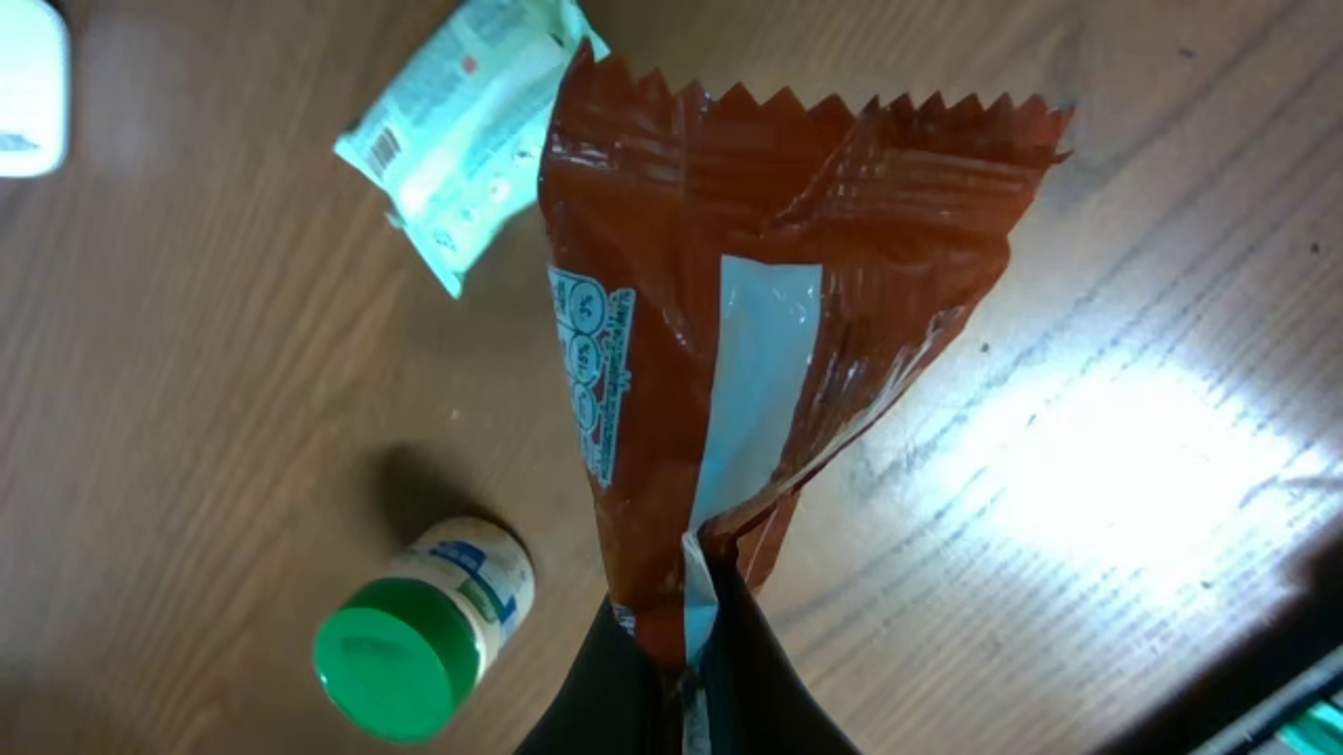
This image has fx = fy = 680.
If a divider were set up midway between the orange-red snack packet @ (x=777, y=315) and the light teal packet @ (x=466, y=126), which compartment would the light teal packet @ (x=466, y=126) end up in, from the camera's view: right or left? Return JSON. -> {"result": "left"}
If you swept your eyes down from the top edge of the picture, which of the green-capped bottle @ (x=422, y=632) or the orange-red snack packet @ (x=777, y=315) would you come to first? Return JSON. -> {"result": "the orange-red snack packet"}
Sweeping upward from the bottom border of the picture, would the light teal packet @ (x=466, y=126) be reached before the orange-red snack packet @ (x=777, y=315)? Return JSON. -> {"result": "no"}
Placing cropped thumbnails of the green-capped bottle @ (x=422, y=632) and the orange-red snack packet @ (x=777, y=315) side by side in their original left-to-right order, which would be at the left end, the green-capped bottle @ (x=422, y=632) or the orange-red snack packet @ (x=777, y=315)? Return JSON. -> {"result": "the green-capped bottle"}
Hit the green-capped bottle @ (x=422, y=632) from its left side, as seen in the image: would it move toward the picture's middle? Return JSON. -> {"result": "yes"}
